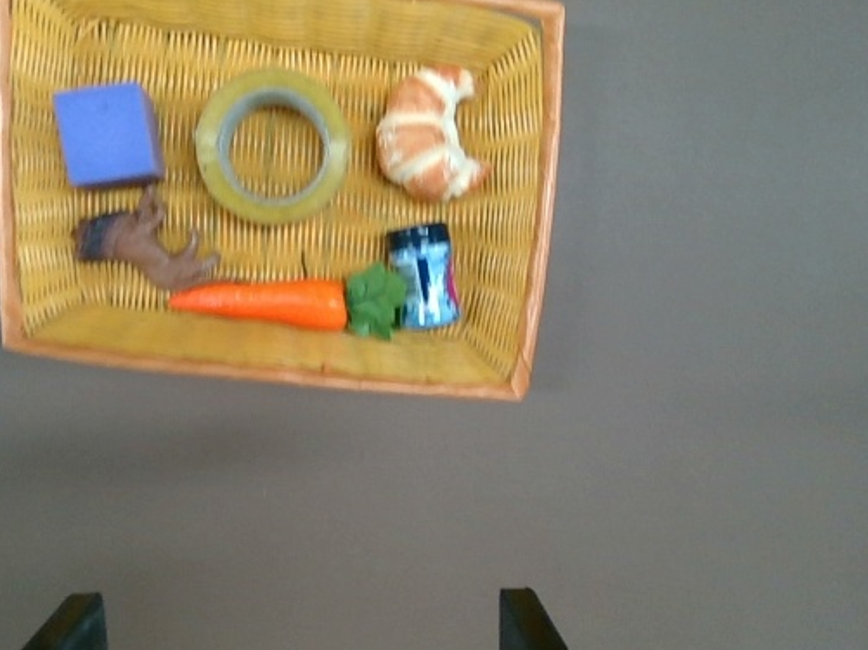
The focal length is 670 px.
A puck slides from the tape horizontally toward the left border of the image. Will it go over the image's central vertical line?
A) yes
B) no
B) no

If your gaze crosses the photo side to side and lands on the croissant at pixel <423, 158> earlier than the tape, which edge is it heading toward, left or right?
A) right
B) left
B) left

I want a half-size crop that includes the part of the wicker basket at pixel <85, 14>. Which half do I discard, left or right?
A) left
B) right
B) right

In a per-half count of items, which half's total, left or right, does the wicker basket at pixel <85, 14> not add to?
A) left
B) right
B) right

